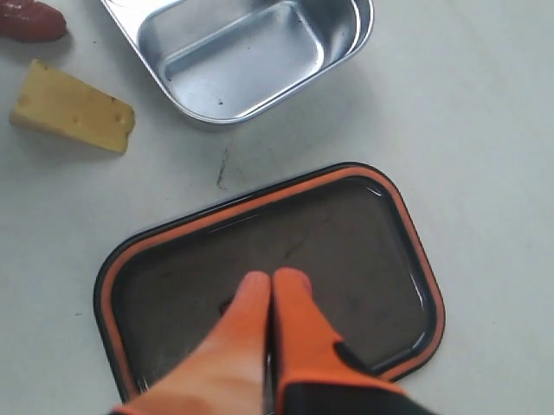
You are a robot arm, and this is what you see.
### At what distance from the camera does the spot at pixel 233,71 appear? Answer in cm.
around 31.4 cm

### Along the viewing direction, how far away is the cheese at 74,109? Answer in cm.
around 26.4 cm

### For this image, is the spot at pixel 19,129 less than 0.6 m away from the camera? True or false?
true

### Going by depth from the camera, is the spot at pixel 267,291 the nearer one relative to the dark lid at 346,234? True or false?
true

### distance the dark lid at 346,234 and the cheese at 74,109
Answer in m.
around 0.199 m

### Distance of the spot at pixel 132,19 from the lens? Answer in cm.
around 25.5 cm

